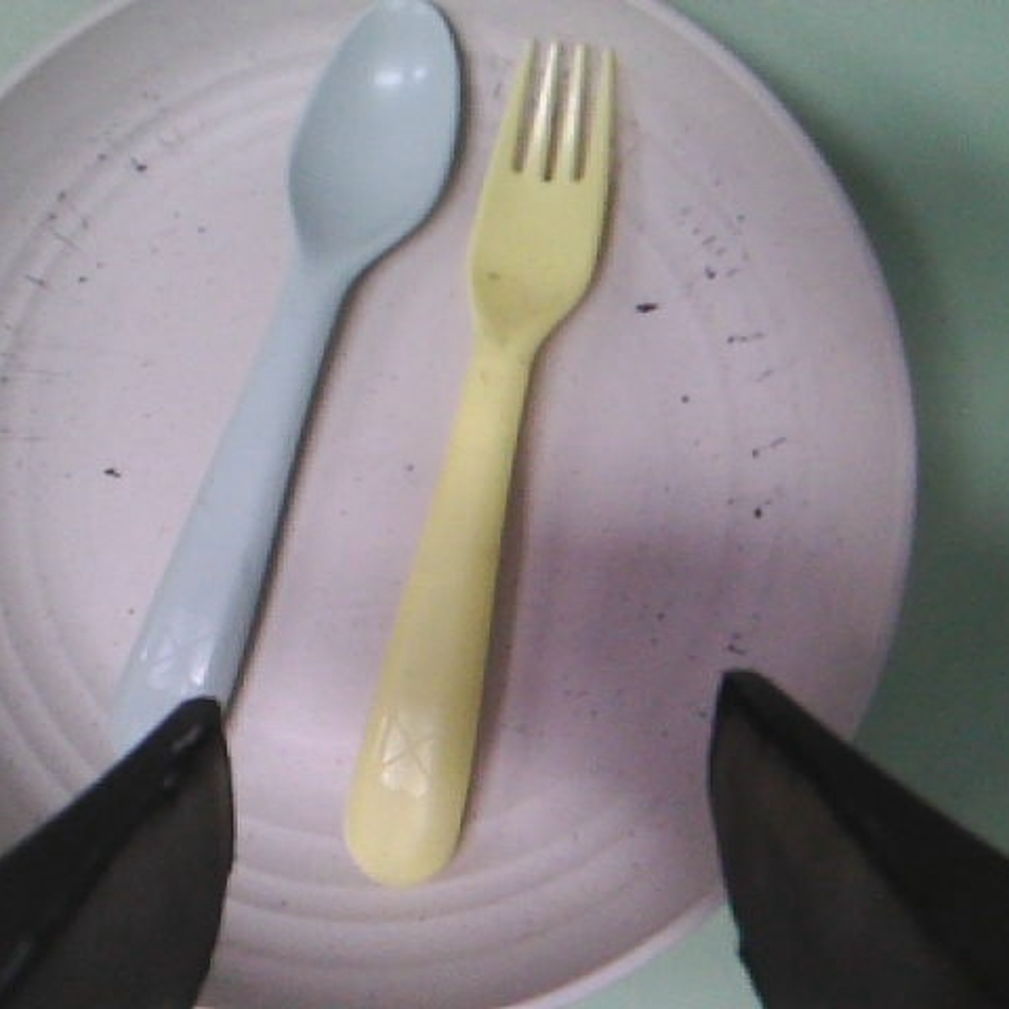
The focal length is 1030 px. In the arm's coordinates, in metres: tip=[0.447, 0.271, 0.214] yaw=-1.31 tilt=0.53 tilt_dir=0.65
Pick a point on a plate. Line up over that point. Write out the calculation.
Plate: at (72, 303)
Where the gripper would land: (581, 700)
Offset right in the picture: about -0.103 m
Offset up in the picture: about 0.083 m
Picture right, in the arm's axes = (cos(yaw), sin(yaw)) = (cos(-1.31), sin(-1.31)) = (0.258, -0.966)
Picture up, in the arm's axes = (-sin(yaw), cos(yaw)) = (0.966, 0.258)
Move = offset right * picture right + offset up * picture up = -0.103 * (0.258, -0.966) + 0.083 * (0.966, 0.258) = (0.054, 0.121) m
Goal = tip + move = (0.447, 0.271) + (0.054, 0.121) = (0.501, 0.392) m
Length of the move = sqrt(0.054^2 + 0.121^2) = 0.133 m
Lined up before moving (within 0.02 m)? 0.133 >= 0.02, so no
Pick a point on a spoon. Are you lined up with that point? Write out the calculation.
Spoon: at (371, 162)
Where the gripper would land: (581, 700)
Offset right in the picture: about -0.035 m
Offset up in the picture: about 0.105 m
Picture right, in the arm's axes = (cos(yaw), sin(yaw)) = (cos(-1.31), sin(-1.31)) = (0.258, -0.966)
Picture up, in the arm's axes = (-sin(yaw), cos(yaw)) = (0.966, 0.258)
Move = offset right * picture right + offset up * picture up = -0.035 * (0.258, -0.966) + 0.105 * (0.966, 0.258) = (0.092, 0.061) m
Goal = tip + move = (0.447, 0.271) + (0.092, 0.061) = (0.539, 0.332) m
Length of the move = sqrt(0.092^2 + 0.061^2) = 0.110 m
Lined up (within 0.02 m)? 0.110 >= 0.02, so no
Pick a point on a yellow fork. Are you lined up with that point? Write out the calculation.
Yellow fork: at (543, 198)
Where the gripper would land: (581, 700)
Offset right in the picture: about -0.003 m
Offset up in the picture: about 0.097 m
Picture right, in the arm's axes = (cos(yaw), sin(yaw)) = (cos(-1.31), sin(-1.31)) = (0.258, -0.966)
Picture up, in the arm's axes = (-sin(yaw), cos(yaw)) = (0.966, 0.258)
Move = offset right * picture right + offset up * picture up = -0.003 * (0.258, -0.966) + 0.097 * (0.966, 0.258) = (0.093, 0.028) m
Goal = tip + move = (0.447, 0.271) + (0.093, 0.028) = (0.540, 0.299) m
Length of the move = sqrt(0.093^2 + 0.028^2) = 0.097 m
Lined up (within 0.02 m)? 0.097 >= 0.02, so no
